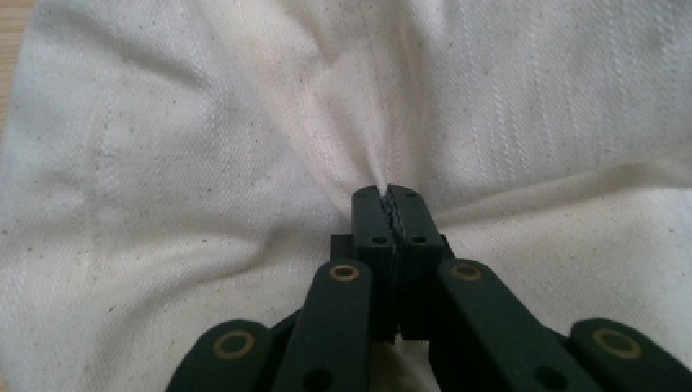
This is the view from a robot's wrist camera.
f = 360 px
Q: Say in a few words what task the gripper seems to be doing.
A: Pinching and handling a cloth
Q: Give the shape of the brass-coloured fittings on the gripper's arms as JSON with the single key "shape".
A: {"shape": "ring"}
Q: How far from the spot at (203, 164) is the spot at (43, 155)?
A: 4.6 cm
Q: How far is the spot at (203, 164) from me, looking through this camera?
A: 10.2 cm
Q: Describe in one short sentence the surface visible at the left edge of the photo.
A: A light brown surface that looks like wood shows at the left edge.
Q: What's the straight distance from the spot at (402, 376) over to the spot at (4, 240)?
A: 11.3 cm
